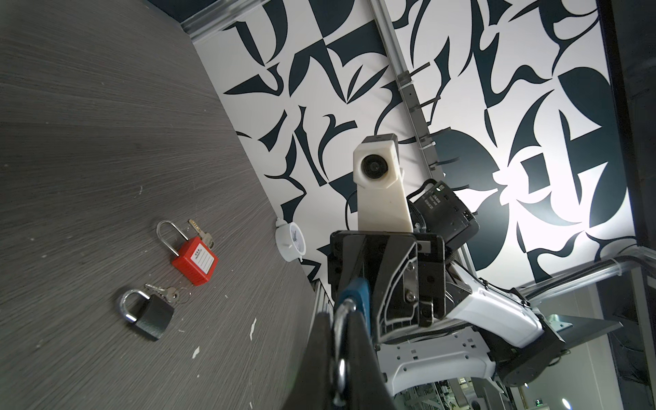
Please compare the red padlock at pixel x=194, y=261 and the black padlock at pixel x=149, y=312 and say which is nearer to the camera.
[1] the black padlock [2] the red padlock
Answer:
1
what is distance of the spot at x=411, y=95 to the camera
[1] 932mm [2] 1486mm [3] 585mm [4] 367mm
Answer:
3
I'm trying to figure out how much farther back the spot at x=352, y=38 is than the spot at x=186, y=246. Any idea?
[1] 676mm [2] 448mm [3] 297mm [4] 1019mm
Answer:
3
